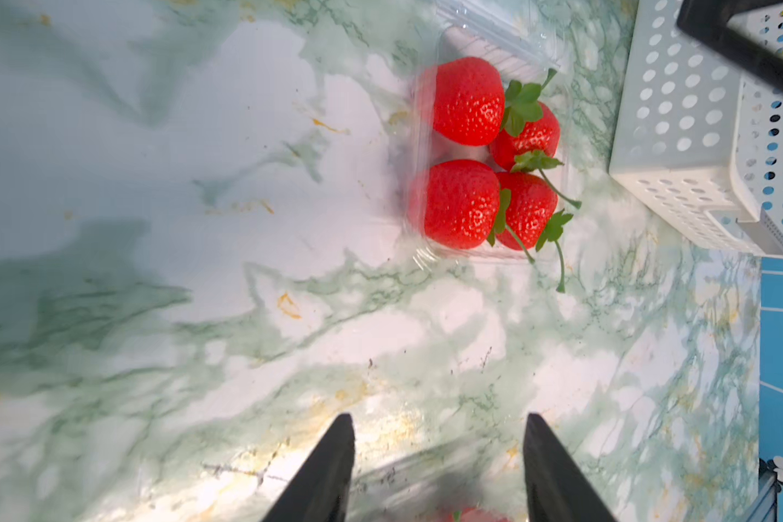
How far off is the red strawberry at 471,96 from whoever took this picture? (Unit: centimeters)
17.4 centimetres.
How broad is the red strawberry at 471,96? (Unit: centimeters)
3.4 centimetres.
